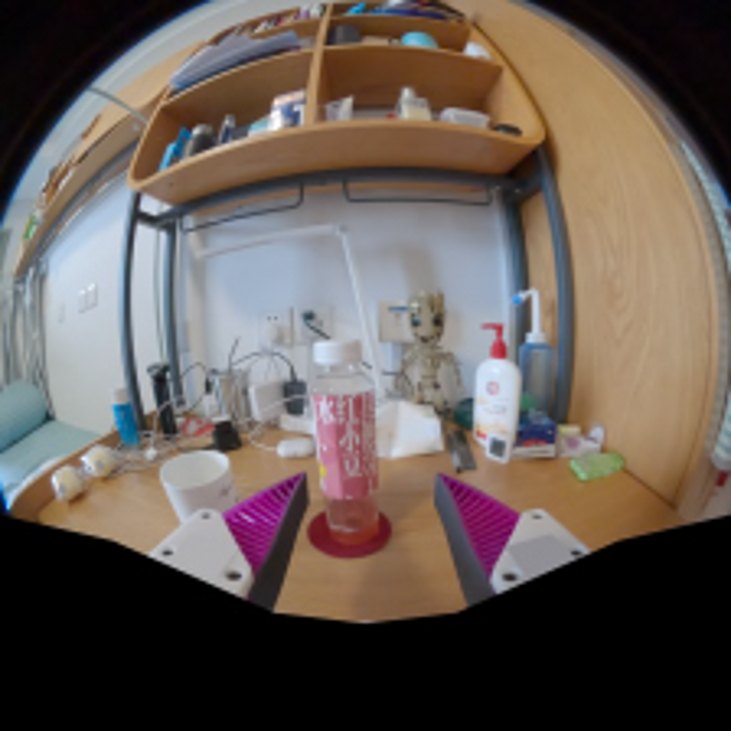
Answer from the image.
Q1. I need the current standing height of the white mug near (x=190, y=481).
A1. 9.0cm

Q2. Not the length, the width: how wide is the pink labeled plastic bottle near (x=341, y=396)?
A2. 4.7cm

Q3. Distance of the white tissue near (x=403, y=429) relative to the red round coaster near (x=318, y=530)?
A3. 20.8cm

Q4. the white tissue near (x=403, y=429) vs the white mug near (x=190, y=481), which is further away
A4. the white tissue

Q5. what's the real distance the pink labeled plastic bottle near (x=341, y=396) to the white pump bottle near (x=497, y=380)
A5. 28.2cm

